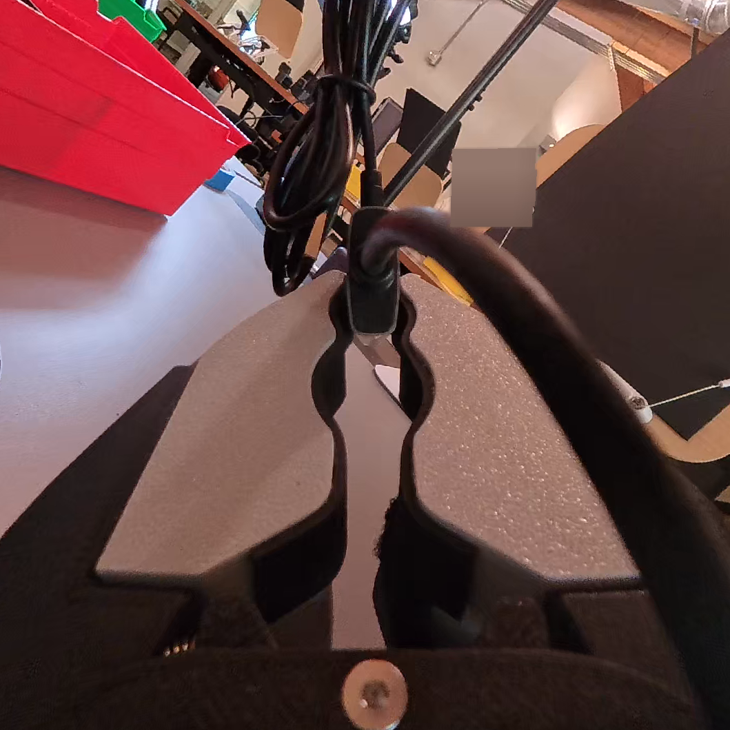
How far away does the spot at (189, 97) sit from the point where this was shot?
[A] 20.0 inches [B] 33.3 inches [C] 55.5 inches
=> [A] 20.0 inches
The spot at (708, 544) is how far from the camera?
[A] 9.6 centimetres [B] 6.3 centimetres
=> [B] 6.3 centimetres
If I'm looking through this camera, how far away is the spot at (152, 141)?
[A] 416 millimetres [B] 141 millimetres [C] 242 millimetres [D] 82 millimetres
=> [A] 416 millimetres
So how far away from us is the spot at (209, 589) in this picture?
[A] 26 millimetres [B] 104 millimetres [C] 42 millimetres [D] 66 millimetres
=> [D] 66 millimetres
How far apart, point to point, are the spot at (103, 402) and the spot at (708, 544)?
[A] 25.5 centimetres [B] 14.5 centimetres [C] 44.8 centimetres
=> [A] 25.5 centimetres
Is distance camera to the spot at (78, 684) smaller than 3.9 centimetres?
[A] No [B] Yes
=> [A] No
